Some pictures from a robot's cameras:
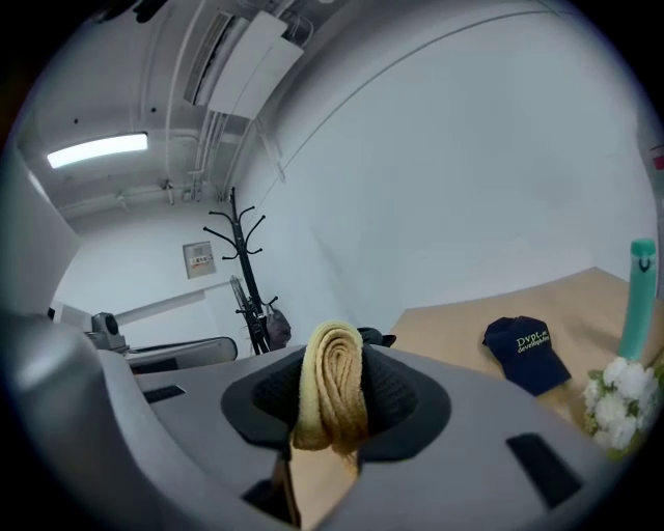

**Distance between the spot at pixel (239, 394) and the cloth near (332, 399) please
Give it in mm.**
59

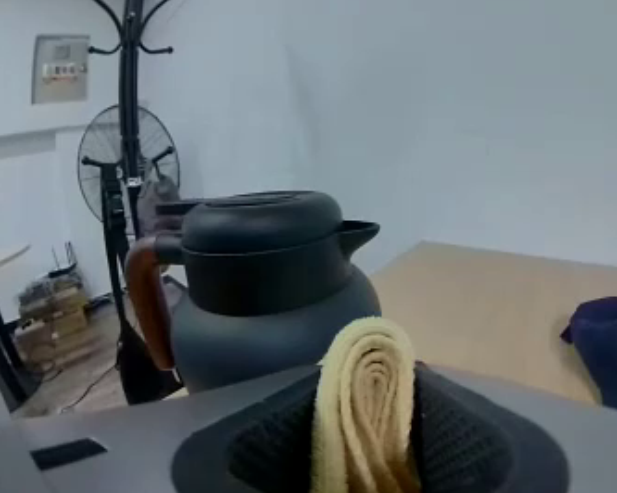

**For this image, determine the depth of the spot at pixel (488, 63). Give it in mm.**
536

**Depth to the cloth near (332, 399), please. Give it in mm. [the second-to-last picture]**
79

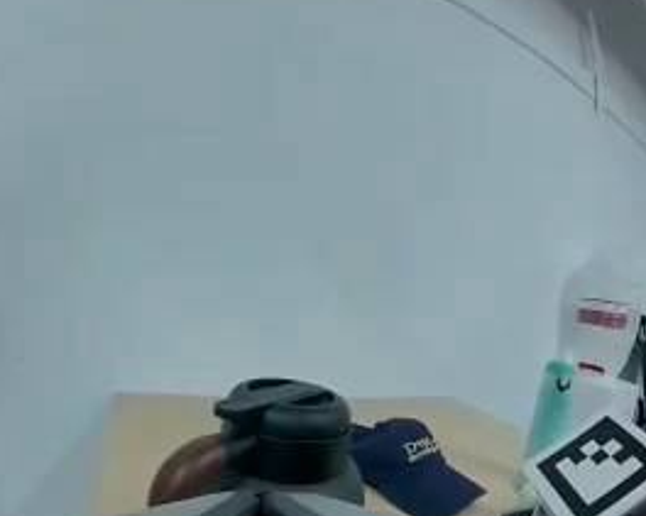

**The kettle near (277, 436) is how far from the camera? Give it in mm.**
227

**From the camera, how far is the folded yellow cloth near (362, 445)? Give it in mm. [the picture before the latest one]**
86

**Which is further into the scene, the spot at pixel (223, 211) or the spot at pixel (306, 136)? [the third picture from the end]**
spot at pixel (223, 211)

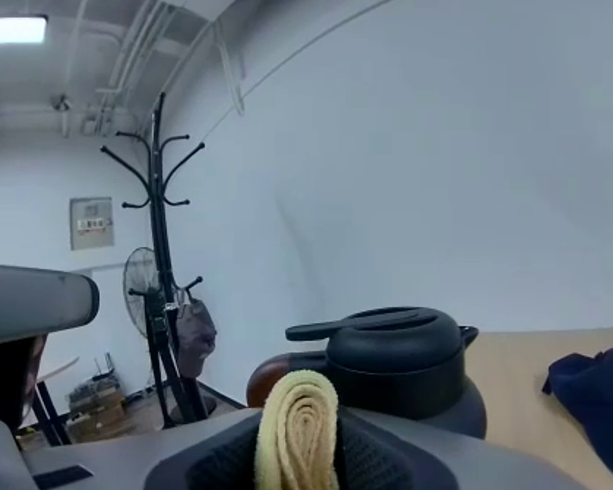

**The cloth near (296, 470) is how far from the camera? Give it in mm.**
61

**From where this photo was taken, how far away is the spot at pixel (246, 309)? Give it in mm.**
1379

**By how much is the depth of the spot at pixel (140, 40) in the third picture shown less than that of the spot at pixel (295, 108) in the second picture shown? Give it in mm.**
197

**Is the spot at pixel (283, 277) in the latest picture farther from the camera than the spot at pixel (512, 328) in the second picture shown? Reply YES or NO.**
YES

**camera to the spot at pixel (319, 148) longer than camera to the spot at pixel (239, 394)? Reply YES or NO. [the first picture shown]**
YES

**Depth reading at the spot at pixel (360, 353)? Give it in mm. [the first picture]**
92

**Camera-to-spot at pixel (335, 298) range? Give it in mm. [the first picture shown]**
1282

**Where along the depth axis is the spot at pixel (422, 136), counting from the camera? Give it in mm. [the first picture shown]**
621

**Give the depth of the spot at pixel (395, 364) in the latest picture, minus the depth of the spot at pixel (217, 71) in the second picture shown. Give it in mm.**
-1288

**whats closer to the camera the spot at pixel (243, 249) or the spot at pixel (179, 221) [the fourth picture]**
spot at pixel (243, 249)

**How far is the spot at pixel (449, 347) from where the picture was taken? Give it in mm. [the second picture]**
341

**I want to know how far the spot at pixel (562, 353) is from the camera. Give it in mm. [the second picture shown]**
267

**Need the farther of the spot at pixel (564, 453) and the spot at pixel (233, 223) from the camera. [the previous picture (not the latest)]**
spot at pixel (233, 223)

